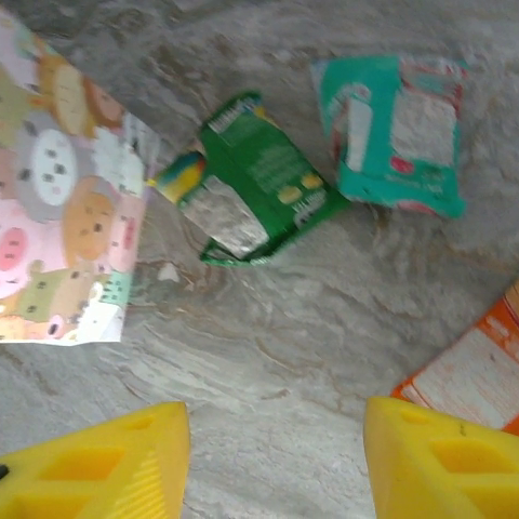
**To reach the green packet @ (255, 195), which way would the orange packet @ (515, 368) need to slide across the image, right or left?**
Left

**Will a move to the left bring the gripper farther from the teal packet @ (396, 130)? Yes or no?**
Yes

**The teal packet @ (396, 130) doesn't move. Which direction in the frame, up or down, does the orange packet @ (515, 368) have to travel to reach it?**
Up

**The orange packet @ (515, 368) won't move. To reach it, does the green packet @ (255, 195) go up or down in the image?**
Down

